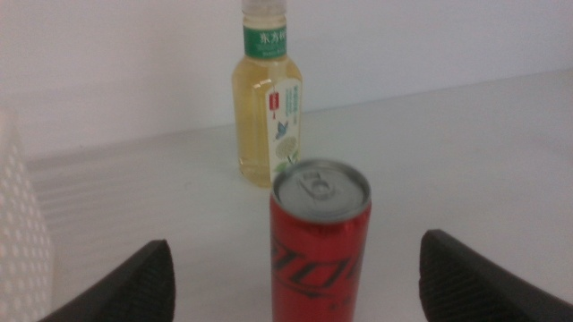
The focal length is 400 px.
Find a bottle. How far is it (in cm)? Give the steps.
Pixel: (267, 79)
Endpoints: (233, 93), (301, 93)
Span in the image = 301 - 233 = 68 px
True span: about 6.8 cm
Depth = focal length * true span / span in the image = 400 * 6.8 / 68 = 40.0 cm
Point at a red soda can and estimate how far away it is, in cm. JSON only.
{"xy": [320, 204], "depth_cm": 21.7}
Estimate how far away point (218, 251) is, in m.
0.38
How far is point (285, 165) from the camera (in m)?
0.45
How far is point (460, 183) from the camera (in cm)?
47.1
